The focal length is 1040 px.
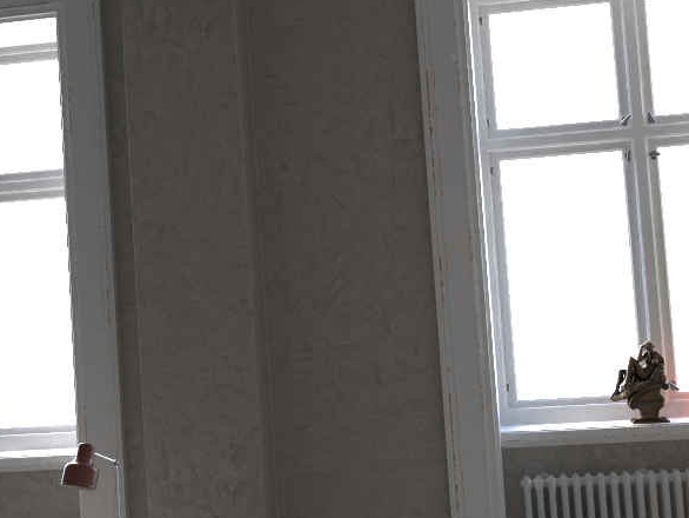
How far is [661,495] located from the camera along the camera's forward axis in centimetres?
416

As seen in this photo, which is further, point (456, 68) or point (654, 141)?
point (654, 141)

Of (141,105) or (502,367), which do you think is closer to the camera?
(141,105)

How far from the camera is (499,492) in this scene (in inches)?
160

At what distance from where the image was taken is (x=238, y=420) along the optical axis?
13.3ft

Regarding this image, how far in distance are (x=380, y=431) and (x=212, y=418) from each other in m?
0.67

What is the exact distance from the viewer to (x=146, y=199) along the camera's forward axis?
4147 millimetres

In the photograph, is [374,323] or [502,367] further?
[502,367]

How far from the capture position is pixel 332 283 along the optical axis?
13.8 feet

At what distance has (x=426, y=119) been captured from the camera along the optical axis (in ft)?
13.6

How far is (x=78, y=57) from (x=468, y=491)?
2400 mm

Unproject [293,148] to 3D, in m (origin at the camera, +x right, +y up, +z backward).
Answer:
(-0.21, 0.45, -4.26)

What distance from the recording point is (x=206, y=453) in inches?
160

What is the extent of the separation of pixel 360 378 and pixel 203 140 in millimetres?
1131

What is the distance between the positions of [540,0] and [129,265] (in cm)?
210

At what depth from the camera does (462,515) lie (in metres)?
4.07

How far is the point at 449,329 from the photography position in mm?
4107

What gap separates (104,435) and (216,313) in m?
0.75

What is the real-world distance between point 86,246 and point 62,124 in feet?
1.73

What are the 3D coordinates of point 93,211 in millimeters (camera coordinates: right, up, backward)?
(-1044, 199, -4356)

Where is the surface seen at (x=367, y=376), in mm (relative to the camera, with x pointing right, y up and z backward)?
(92, -469, -4180)
